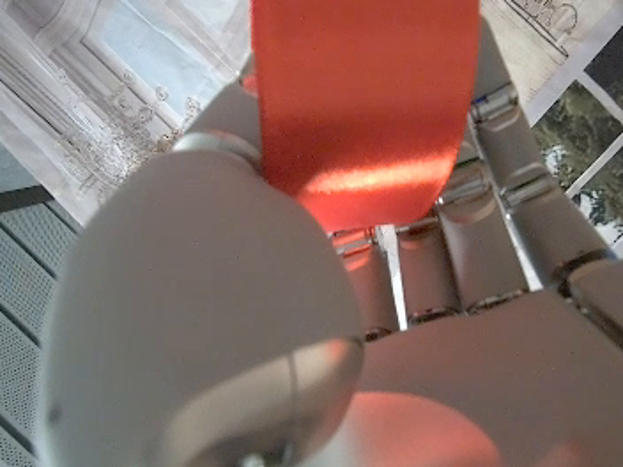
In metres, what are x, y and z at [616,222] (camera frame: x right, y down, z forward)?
(0.370, -0.013, 0.444)

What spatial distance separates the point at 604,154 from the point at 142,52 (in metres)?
0.623

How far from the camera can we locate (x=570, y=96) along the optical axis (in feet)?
1.415

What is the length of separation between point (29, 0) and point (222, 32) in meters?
0.316

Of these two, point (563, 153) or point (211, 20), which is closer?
point (563, 153)

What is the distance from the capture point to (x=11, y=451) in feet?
3.385

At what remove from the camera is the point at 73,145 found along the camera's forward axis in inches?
25.67

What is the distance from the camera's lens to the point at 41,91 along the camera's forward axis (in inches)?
25.36

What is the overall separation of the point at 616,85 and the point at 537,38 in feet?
0.341

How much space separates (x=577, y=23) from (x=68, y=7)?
687 millimetres

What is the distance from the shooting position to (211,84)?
56.0 cm

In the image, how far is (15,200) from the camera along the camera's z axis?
4.932 feet

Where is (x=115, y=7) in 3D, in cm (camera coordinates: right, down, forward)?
(-27.4, -29.5, 58.1)

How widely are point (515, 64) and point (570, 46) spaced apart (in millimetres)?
61

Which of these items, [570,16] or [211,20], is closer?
[570,16]

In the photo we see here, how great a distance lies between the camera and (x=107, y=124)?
0.623 m

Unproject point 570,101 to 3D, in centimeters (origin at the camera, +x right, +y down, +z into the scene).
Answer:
(30.4, -14.2, 43.2)

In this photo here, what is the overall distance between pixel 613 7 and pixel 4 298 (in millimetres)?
1564

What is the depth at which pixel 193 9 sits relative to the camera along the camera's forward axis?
21.44 inches

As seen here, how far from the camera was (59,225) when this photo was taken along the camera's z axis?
1.537 meters
